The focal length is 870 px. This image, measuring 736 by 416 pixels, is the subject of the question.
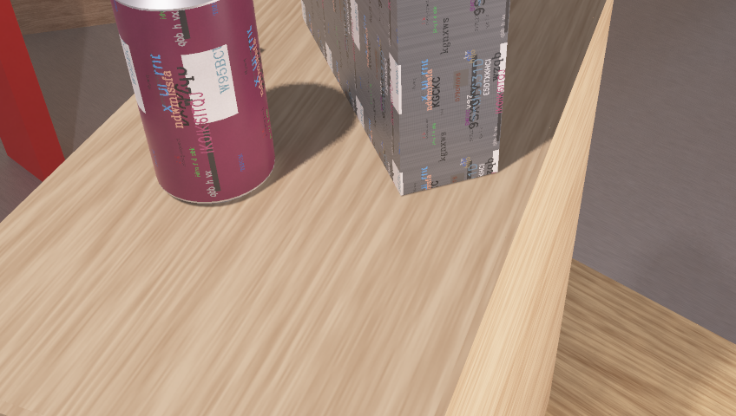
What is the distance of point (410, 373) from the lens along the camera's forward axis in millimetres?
375

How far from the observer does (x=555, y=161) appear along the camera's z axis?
532 mm

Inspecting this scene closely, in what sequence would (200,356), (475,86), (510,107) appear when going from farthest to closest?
(510,107) → (475,86) → (200,356)

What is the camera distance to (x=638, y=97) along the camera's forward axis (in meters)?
2.628

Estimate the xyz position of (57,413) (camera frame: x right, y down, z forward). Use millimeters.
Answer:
(-131, 87, 367)

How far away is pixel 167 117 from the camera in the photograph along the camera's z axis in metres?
0.425

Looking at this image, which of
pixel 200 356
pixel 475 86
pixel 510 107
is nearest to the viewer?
pixel 200 356

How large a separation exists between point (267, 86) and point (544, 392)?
507 millimetres

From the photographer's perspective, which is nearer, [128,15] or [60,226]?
[128,15]

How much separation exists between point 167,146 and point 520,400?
0.360 meters

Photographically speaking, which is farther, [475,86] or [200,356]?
[475,86]

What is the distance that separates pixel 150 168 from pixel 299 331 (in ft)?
0.504

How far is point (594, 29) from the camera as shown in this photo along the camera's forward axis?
23.05 inches

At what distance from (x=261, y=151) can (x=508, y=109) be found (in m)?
0.155

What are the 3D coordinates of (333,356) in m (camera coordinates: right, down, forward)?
(-0.015, 0.066, 0.384)

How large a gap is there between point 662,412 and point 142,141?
0.721m

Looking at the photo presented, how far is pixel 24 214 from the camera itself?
0.465 metres

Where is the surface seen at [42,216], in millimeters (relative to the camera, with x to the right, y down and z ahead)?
(-174, 4, 463)

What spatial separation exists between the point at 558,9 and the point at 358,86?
0.189 metres

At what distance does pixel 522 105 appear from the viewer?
522 millimetres

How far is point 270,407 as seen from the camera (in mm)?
365

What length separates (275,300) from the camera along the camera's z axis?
1.347ft

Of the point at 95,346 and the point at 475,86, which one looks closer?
the point at 95,346
